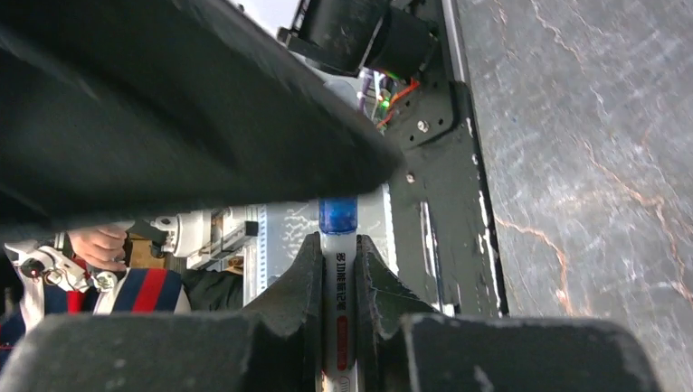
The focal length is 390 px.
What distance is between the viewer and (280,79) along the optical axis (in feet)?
0.244

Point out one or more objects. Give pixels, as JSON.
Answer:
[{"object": "white pen", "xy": [337, 314]}]

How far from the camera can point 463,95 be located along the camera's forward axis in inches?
14.14

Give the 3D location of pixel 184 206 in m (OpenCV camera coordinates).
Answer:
(-0.034, 0.002, 0.081)

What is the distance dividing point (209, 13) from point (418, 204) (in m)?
0.334

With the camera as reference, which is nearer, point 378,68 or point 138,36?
point 138,36

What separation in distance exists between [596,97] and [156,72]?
282 mm

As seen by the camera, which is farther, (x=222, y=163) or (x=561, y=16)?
(x=561, y=16)

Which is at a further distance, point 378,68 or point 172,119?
point 378,68

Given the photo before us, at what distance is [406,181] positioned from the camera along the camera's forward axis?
405 millimetres

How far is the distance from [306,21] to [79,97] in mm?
277

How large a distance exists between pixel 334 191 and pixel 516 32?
30.7cm

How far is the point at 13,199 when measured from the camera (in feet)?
0.248

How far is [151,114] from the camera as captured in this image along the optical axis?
2.94 inches

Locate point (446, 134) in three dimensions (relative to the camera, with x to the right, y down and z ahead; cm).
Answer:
(9.4, -5.8, 36.9)

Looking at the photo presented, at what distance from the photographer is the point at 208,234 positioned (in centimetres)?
94.3

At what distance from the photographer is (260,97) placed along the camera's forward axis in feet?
0.246

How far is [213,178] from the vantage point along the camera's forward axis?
0.264ft
